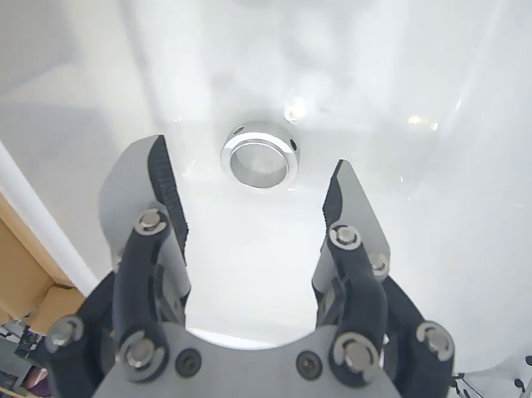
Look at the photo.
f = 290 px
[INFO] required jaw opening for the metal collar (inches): 1.9
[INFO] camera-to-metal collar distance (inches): 7.0
